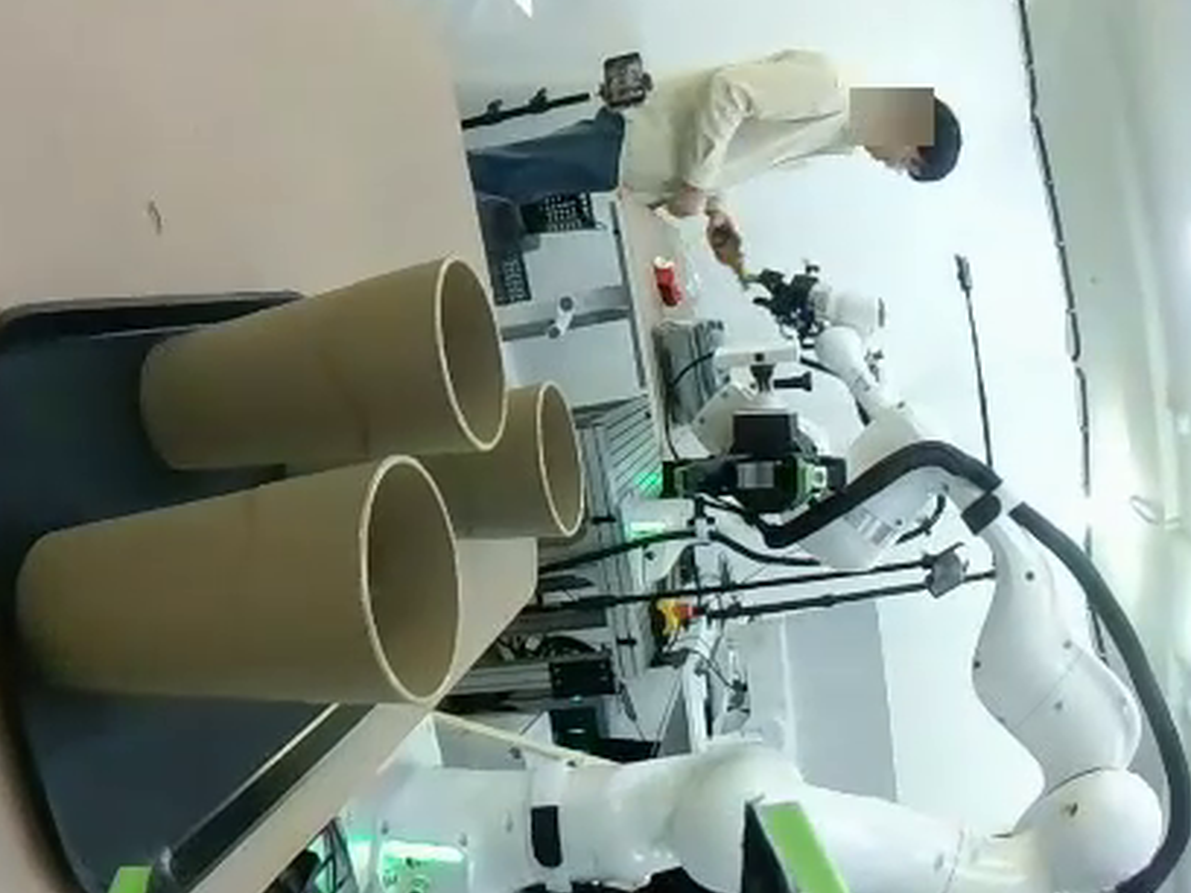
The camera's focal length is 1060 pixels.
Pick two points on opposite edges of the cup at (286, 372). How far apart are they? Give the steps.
Real size ≈ 16.6 cm
Edge pixels: (142, 387), (499, 352)
Size in pixels = √((499 − 142)² + (387 − 352)²) = 359 px
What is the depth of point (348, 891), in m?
0.835
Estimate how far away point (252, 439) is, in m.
0.463
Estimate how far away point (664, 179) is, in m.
2.286
